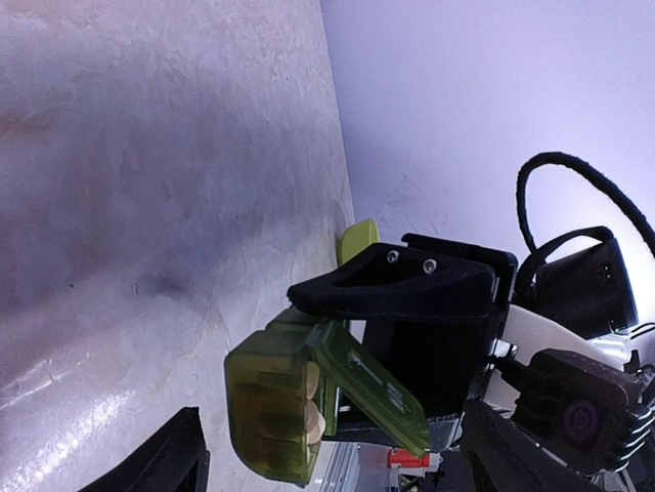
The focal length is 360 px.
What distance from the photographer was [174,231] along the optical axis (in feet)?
0.593

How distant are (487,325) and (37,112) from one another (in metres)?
0.200

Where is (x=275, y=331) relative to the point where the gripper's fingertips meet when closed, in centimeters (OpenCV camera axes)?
(-1.6, -2.7, 0.5)

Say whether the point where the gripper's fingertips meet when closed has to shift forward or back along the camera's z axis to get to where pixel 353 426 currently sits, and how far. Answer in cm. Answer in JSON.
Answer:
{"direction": "forward", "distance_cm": 2.5}

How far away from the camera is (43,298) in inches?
3.93

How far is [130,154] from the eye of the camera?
15.0 cm

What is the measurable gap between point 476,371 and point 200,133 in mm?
202

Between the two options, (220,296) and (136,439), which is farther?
(220,296)

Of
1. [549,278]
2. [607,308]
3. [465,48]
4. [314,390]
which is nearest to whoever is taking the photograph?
[314,390]

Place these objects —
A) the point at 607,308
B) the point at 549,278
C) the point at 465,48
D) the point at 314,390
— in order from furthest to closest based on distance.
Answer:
the point at 465,48 → the point at 549,278 → the point at 607,308 → the point at 314,390

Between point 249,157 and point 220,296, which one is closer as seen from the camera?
point 220,296

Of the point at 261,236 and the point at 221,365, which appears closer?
the point at 221,365

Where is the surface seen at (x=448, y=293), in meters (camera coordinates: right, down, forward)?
(0.044, 0.017, 0.128)

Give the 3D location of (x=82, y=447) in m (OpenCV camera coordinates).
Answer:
(-0.095, 0.077, 0.102)

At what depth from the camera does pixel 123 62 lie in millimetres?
142

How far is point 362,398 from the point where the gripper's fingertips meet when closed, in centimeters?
1.8

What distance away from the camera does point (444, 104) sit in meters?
0.660

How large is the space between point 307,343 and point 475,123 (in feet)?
2.277

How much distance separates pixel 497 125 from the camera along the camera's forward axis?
645 mm

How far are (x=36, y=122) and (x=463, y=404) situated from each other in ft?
0.687

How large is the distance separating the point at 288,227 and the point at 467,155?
48.8 cm

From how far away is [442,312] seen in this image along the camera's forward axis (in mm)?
129

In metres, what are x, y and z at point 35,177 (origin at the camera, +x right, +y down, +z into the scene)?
(-0.106, -0.025, 0.099)

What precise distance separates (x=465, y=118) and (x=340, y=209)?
335 millimetres

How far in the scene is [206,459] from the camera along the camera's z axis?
3.67 inches

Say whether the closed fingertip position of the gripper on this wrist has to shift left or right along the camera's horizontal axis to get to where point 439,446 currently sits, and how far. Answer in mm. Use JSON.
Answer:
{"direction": "right", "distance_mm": 48}

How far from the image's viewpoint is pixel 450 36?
2.032ft
